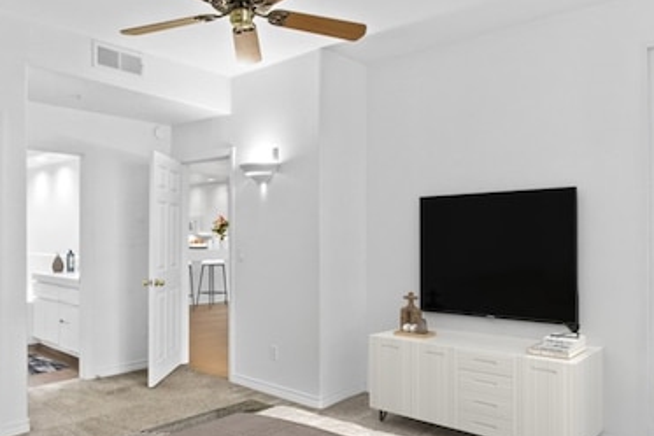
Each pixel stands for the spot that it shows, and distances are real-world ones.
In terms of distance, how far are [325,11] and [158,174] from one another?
7.14ft

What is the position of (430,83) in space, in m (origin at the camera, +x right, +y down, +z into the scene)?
(0.75, -0.98, 4.36)

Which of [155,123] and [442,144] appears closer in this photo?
[442,144]

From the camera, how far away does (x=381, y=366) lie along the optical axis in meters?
3.94

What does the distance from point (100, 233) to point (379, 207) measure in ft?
8.25

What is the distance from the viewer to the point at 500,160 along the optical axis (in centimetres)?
397

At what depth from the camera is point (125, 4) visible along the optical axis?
3.54 meters

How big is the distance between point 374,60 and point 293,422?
125 inches

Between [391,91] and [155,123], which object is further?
[155,123]

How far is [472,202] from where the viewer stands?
4.02 m

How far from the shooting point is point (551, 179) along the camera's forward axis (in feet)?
12.3

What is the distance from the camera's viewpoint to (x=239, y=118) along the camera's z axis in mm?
5059

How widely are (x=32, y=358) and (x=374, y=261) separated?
3.75 meters

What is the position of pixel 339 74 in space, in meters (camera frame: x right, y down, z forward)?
(0.09, -1.10, 4.59)

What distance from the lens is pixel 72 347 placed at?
223 inches

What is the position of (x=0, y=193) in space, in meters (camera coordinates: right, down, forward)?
(-2.03, -0.15, 3.62)

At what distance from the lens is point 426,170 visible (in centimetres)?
435

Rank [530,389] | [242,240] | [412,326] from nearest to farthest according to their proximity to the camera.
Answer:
[530,389], [412,326], [242,240]

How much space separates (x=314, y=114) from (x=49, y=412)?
9.44 feet

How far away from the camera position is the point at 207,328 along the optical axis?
787 centimetres

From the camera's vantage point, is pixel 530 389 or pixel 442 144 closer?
pixel 530 389

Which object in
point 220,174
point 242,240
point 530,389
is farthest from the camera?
point 220,174

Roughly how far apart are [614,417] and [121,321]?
13.3 ft
